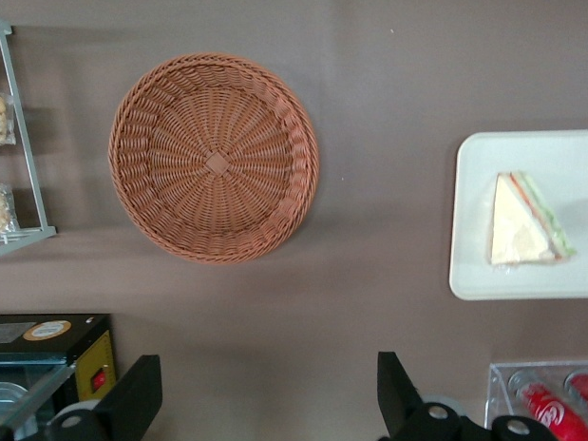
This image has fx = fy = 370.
* **measured distance the tray at (482, 266) to the sandwich at (528, 221) (mm):** 97
* **the sandwich at (528, 221) camera range (mm):** 561
* **the tray at (482, 266) depth value (mm):** 594
* **true distance point (441, 398) to point (499, 153) (mm):** 429
* **camera-to-point (305, 123) distance (mm):** 499
* **est. distance point (424, 300) to point (526, 232) (mm):** 190
